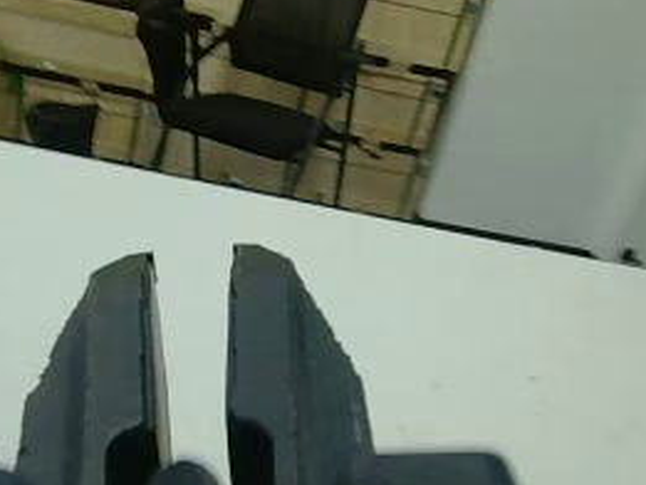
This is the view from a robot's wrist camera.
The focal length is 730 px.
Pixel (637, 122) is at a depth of 2.52 metres.
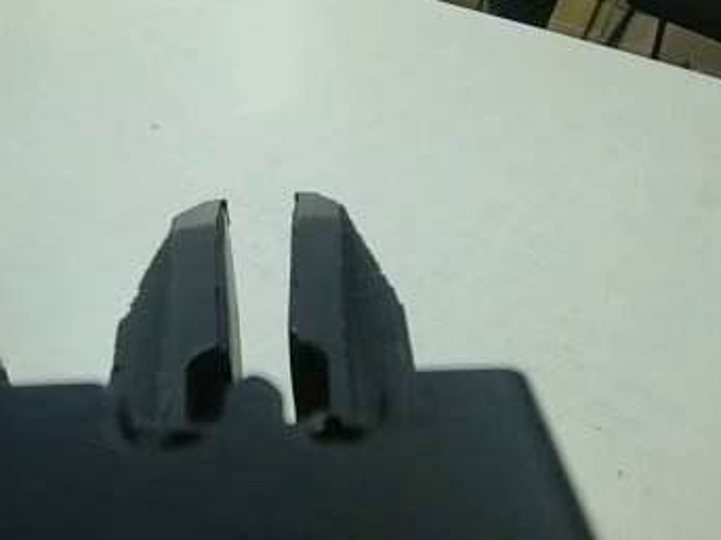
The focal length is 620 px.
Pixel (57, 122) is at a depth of 0.34 metres.
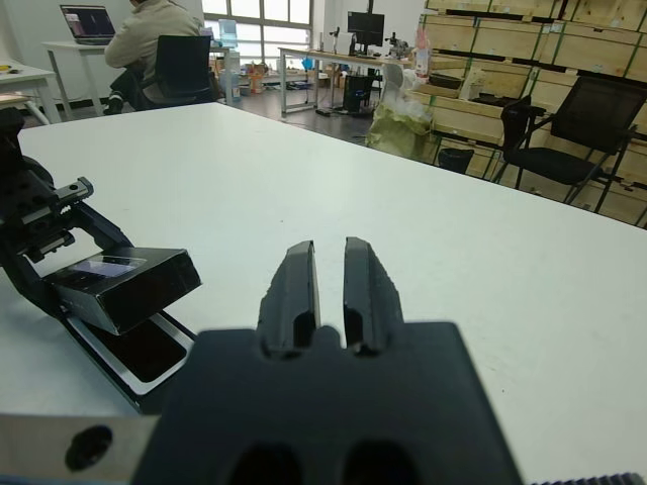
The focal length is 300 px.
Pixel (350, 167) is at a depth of 0.59 metres.
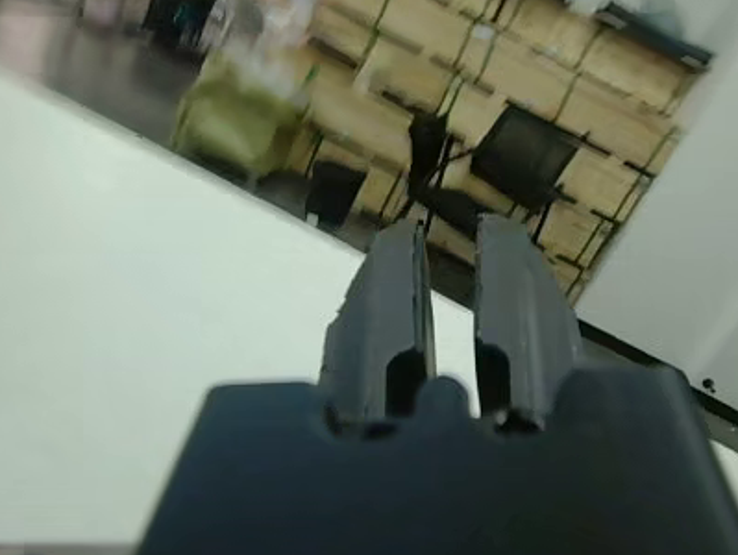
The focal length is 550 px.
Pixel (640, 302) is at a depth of 2.37 metres.
